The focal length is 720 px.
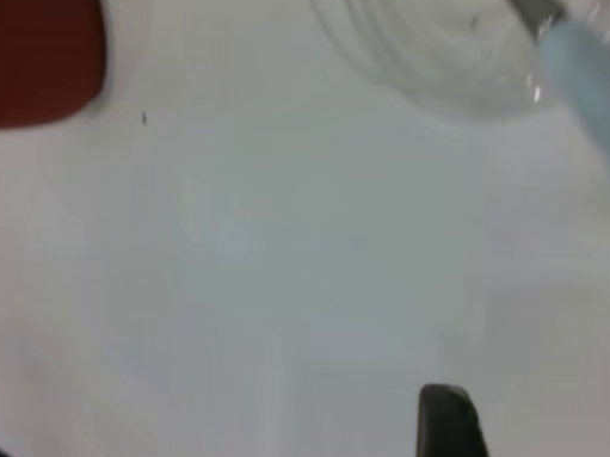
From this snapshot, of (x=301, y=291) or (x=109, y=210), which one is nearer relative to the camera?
(x=301, y=291)

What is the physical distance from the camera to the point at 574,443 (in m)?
0.18

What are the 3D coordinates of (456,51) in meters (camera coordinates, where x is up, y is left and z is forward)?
(0.042, -0.036, 0.175)

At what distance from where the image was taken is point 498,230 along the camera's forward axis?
0.18 m

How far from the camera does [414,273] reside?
206 mm

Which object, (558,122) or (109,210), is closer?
(558,122)

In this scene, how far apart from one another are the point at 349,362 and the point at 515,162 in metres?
0.10

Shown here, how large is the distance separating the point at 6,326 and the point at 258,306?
42.8cm

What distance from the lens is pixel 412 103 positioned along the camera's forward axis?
190 millimetres

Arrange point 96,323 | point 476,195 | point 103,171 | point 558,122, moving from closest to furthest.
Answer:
point 558,122
point 476,195
point 103,171
point 96,323

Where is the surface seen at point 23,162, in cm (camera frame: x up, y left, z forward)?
(4.2, 18.2, 47.2)

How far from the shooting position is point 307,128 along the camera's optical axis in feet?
0.75

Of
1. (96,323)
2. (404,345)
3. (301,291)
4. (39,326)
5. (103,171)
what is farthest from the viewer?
(39,326)

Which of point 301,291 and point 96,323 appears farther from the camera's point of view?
point 96,323

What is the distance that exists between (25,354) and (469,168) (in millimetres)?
511

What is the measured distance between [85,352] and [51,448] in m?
0.19

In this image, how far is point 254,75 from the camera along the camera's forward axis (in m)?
0.24

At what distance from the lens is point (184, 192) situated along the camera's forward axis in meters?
0.30

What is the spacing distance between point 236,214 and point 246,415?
9.3 cm

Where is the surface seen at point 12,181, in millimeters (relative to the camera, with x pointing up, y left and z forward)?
(32, 200, 501)

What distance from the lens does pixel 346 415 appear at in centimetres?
25.1

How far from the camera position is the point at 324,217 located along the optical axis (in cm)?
23.2

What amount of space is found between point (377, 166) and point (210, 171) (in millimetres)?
95
